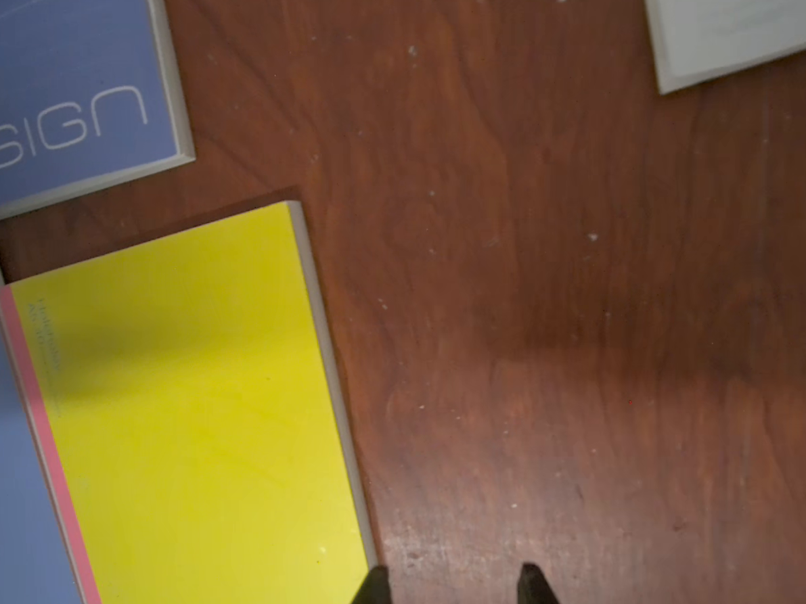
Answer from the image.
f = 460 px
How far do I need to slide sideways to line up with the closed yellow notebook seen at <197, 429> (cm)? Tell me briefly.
10.1 cm left.
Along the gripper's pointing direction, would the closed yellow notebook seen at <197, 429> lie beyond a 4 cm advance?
yes
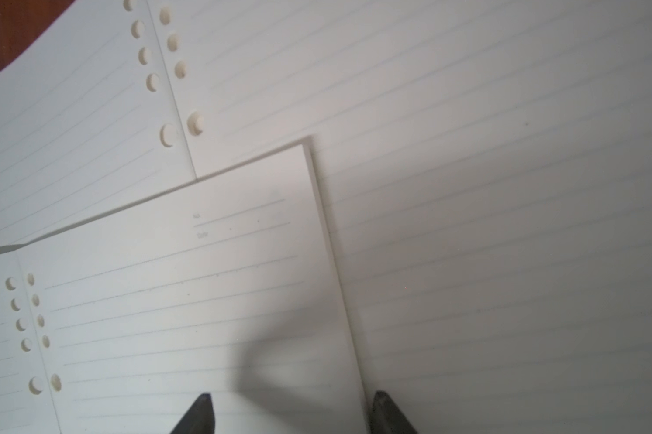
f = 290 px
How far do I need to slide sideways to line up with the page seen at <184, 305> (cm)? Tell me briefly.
4.5 cm left.
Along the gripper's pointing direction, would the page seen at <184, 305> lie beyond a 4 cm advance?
no
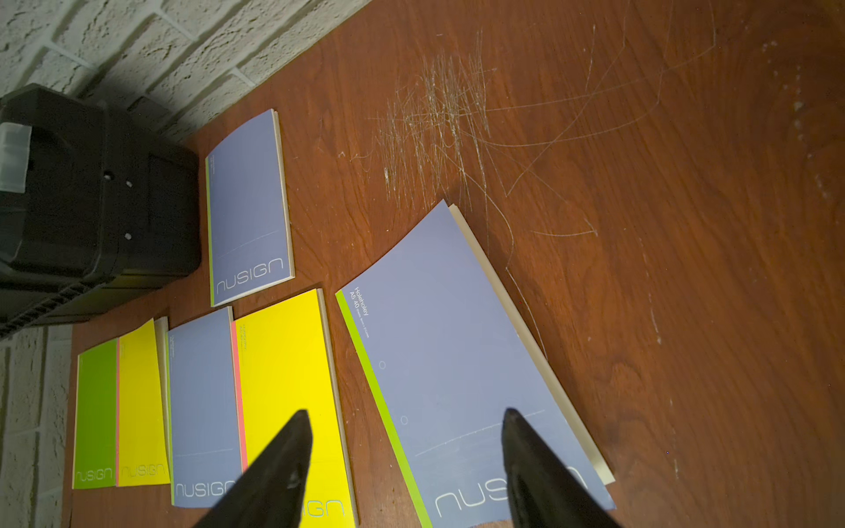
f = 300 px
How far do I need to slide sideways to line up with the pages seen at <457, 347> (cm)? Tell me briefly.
3.7 cm right.
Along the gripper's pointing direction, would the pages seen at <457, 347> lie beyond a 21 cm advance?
no
